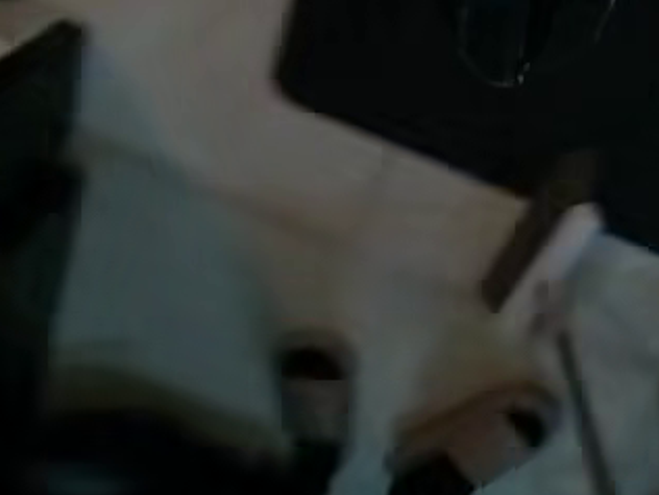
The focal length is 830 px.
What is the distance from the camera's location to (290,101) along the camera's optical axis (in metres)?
0.884

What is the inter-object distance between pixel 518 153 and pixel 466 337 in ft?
0.920

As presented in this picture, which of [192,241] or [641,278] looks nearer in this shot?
[641,278]

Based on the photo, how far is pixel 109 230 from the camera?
3.583ft

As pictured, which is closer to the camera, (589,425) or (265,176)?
(589,425)

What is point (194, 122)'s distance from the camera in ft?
3.113

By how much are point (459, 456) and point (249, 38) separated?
566 millimetres

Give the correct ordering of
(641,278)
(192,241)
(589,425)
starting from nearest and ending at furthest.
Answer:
1. (589,425)
2. (641,278)
3. (192,241)

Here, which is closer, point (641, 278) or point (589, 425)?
point (589, 425)

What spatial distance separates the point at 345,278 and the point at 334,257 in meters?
0.032

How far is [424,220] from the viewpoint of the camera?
0.933m

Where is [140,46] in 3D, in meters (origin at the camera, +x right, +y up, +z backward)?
(-0.203, 0.218, -0.910)

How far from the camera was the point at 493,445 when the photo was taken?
103.2 centimetres

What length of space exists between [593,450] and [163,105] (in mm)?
582

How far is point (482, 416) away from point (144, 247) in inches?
18.72

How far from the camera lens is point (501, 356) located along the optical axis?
1027mm

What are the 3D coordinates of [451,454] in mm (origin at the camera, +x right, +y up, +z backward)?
(153, -255, -1053)

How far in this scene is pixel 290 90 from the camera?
87.1cm

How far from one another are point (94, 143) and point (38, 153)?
0.229 ft

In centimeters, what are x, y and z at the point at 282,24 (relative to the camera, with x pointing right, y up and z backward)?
(-4.8, 22.7, -83.3)

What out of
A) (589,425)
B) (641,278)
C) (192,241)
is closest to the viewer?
(589,425)

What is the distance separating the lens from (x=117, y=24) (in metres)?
0.902

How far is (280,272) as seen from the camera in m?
1.049
